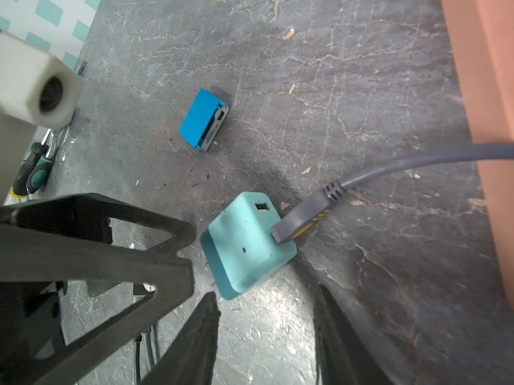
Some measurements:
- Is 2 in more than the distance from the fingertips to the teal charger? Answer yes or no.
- Yes
